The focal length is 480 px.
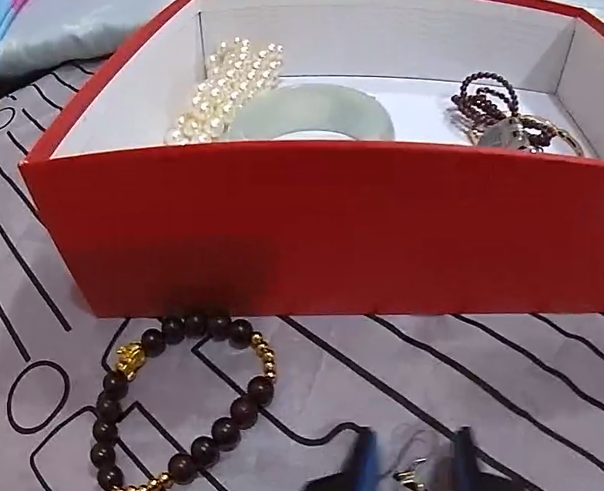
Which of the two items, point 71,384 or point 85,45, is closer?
point 71,384

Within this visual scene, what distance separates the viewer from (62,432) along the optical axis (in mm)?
127

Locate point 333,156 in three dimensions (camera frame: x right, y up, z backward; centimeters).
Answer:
(0.7, 2.0, -10.7)

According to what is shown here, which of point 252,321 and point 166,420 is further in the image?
point 252,321

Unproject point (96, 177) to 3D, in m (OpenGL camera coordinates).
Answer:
(-0.054, 0.019, -0.115)

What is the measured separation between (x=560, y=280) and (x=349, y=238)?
0.069 metres

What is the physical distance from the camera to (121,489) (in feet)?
0.358

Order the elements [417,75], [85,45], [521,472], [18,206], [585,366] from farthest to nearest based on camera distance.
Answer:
[85,45] → [417,75] → [18,206] → [585,366] → [521,472]

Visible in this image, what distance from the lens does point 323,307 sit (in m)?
0.149

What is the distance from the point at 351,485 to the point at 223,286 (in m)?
0.074

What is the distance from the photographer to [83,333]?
153 mm

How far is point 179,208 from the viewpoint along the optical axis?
0.397ft

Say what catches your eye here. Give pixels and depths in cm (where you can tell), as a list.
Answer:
- red box [398,223]: 12.1 cm
- dark bead string [490,96]
- dark bead bracelet [183,410]
- pale jade bangle [320,114]
- pearl bracelet [229,85]

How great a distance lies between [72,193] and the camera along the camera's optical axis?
11.8 centimetres

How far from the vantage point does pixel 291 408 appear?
13.0 cm

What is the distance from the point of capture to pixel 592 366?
13.0cm

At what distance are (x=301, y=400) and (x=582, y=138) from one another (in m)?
0.212

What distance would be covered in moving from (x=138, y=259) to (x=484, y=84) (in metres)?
0.232
